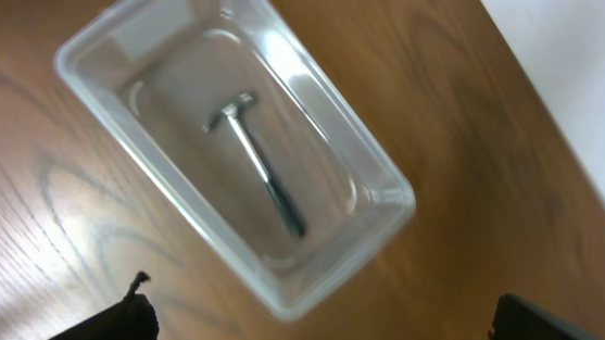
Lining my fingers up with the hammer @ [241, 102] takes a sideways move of 3.9 inches left.
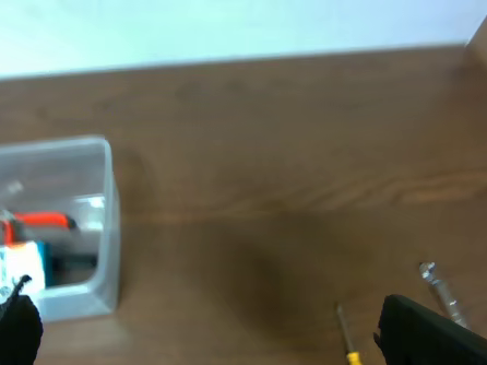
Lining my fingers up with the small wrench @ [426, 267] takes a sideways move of 9.8 inches right.
